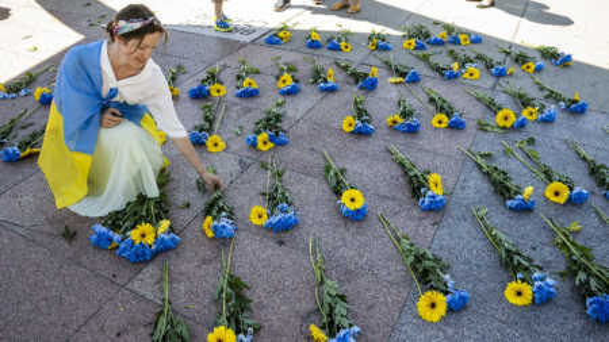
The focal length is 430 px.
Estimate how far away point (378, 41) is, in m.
5.559
